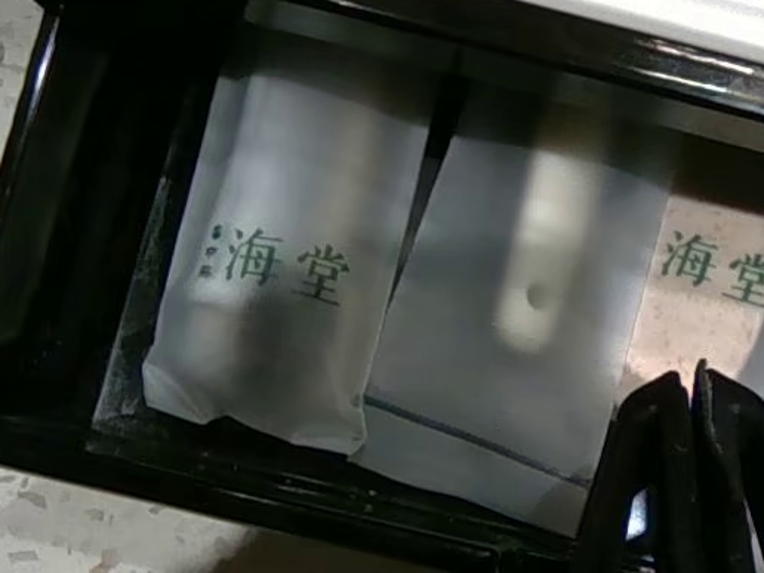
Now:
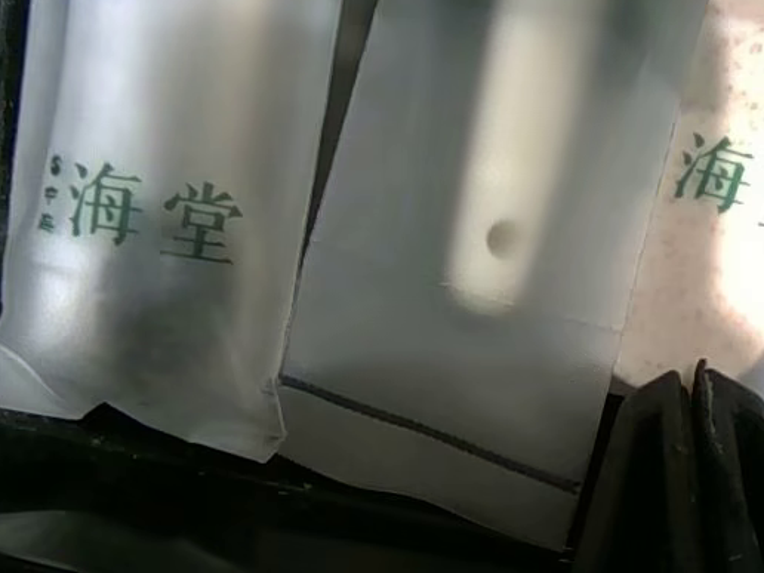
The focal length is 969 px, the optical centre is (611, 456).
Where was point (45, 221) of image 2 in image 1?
[204, 270]
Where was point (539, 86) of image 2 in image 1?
[566, 193]
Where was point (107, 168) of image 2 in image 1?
[258, 231]
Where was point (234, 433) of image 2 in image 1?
[328, 434]
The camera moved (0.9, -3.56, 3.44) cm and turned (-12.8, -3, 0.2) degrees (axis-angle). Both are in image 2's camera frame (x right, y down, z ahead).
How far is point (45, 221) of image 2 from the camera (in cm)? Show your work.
Match in image 1: (204, 270)
Lens distortion: small
Without the rotation = (204, 270) rotated by (12.8, 3, -0.2) degrees = (235, 40)
Disparity in x = 235 - 45 = 190 px
Pixels from centre = 235 - 611 = -376 px
Depth = (focal length * move right - pixels from centre * move ahead) / disparity = (969 * 0.9 - (-376) * 3.44) / 190 = (872.1 - (-1293.44)) / 190 = 2165.54 / 190 = 11.4 cm
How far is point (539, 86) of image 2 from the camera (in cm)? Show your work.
Match in image 1: (566, 193)
Lens distortion: small
Without the rotation = (566, 193) rotated by (12.8, 3, -0.2) degrees = (614, -58)
Disparity in y = -58 - 86 = -144 px
Pixels from centre = -58 - 456 = -514 px
Depth = (focal length * move down - pixels from centre * move ahead) / disparity = (969 * (-3.56) - (-514) * 3.44) / (-144) = (-3449.64 - (-1768.16)) / (-144) = -1681.48 / (-144) = 11.7 cm
